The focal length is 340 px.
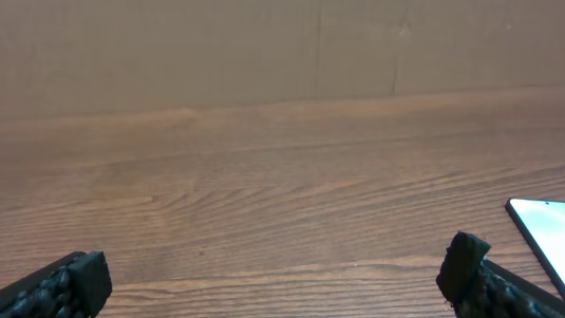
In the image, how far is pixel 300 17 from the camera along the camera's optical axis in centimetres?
55.6

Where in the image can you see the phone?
(558, 238)

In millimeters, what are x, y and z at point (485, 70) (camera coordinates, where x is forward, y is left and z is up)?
(650, -375, 165)

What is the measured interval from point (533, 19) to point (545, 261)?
0.500 m

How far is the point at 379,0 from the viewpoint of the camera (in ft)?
1.846

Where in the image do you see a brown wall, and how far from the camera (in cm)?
[242, 33], 55.4 cm

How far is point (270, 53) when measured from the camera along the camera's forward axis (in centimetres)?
57.8

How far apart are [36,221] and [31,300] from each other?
35.7 centimetres

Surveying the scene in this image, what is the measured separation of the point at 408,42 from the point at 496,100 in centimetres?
18.7

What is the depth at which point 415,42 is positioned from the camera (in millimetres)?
605

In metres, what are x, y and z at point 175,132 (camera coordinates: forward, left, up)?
(0.519, 0.165, 0.041)

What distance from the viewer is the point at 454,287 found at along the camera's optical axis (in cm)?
8.8

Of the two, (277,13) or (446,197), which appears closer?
(446,197)

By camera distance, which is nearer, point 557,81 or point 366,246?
point 366,246

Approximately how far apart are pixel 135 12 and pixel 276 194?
0.369 metres

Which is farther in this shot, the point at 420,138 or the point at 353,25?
the point at 353,25

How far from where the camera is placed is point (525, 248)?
1.070 feet

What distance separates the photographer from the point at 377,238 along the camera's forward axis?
1.100 feet

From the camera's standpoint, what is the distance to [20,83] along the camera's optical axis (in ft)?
1.768
